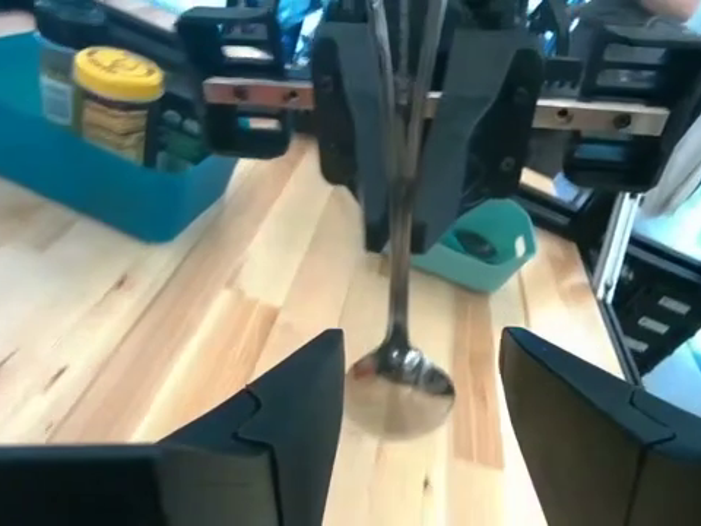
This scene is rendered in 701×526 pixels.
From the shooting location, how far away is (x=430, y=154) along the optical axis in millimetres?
129

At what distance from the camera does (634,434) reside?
2.27 inches

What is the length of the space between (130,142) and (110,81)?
4.1 cm

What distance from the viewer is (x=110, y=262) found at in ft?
1.092

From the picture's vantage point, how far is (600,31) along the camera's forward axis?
0.485ft

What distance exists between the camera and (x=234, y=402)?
71 millimetres

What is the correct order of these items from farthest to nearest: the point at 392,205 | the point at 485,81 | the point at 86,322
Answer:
the point at 86,322 → the point at 485,81 → the point at 392,205

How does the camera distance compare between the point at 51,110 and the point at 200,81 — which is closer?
the point at 200,81

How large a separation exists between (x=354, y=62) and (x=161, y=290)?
0.235 m

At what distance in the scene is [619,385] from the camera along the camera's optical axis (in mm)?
73

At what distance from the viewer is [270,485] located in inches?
2.26

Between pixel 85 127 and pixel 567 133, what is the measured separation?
0.958ft

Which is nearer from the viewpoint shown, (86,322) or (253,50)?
(253,50)

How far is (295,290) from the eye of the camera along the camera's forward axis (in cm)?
37.1

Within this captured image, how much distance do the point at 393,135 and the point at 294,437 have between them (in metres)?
0.092

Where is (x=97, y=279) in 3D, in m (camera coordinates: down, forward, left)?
(0.011, 0.318, 0.163)

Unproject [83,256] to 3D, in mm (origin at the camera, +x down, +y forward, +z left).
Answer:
(-4, 329, 177)
